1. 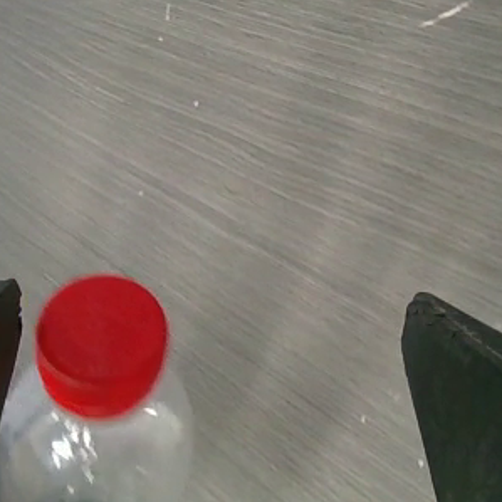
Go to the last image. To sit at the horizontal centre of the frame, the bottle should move right.
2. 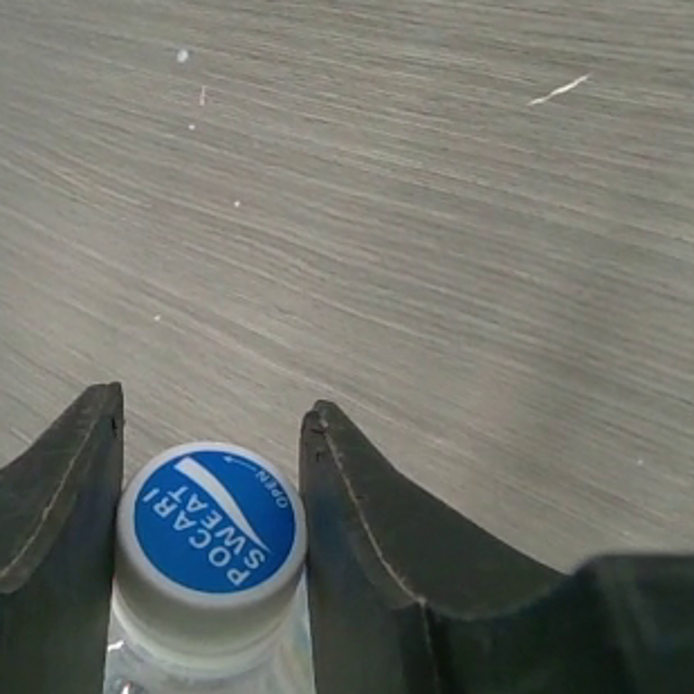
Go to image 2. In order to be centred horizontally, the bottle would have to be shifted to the right.
